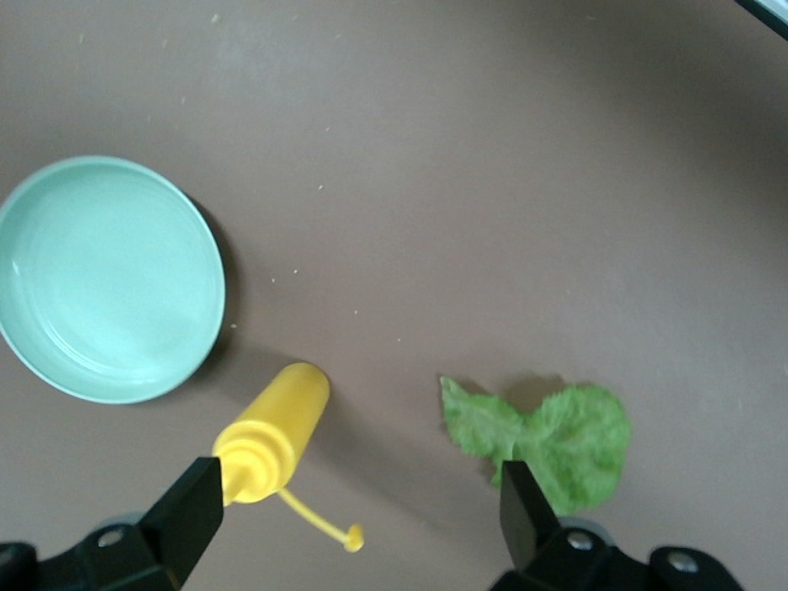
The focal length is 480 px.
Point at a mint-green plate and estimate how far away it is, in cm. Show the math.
Location: (113, 276)
Edges: (112, 158), (112, 403)
Apparent size = 403 - 158 = 245 px
Physical size ≈ 19.9 cm
Distance = focal length * physical size / apparent size = 480 * 19.9 / 245 = 39.0 cm
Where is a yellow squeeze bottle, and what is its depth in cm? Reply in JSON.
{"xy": [261, 448], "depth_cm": 26.2}
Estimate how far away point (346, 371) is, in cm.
40.4
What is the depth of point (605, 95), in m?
0.367
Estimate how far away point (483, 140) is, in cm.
37.5
